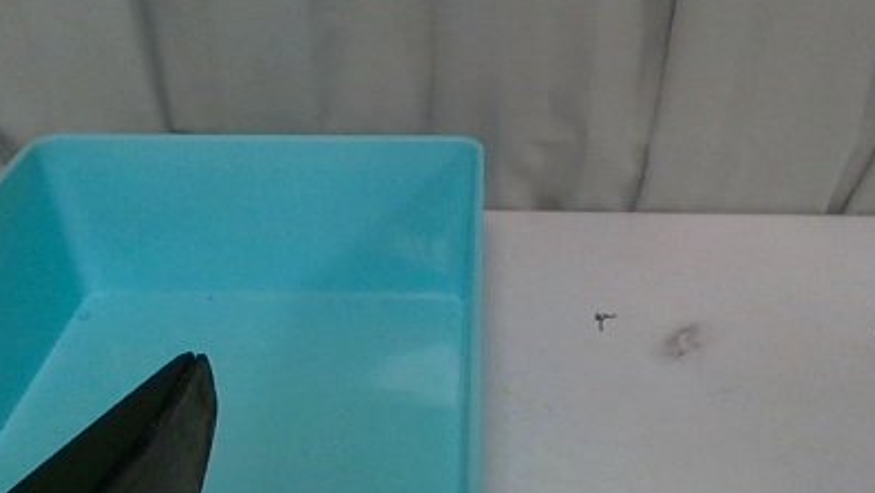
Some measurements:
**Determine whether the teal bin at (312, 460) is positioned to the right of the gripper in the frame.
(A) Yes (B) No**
B

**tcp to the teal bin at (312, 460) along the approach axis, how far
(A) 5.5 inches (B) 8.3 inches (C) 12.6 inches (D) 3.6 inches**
B

